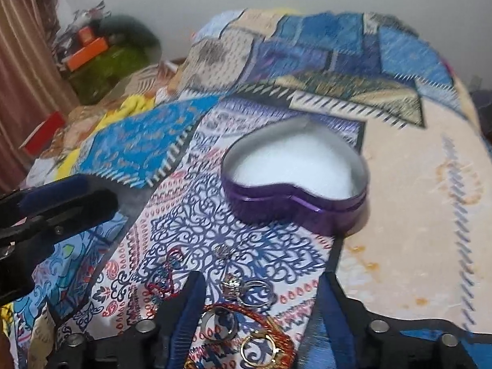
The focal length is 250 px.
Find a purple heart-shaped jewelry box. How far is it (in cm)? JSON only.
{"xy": [297, 198], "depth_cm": 15.2}
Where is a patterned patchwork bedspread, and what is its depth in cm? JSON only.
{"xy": [450, 243], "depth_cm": 14.6}
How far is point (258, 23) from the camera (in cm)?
58.9
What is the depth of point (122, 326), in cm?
13.5
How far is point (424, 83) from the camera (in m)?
0.422
